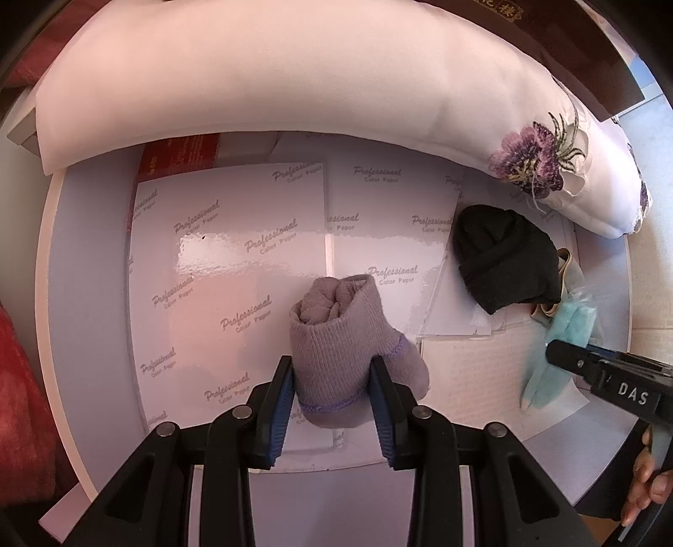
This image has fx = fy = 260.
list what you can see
rolled socks, printed photo paper, embroidered white fabric, teal item, drawer, red cloth, grippers, a hand
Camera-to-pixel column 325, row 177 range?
16.7 centimeters
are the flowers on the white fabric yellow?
no, they're purple
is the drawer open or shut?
open
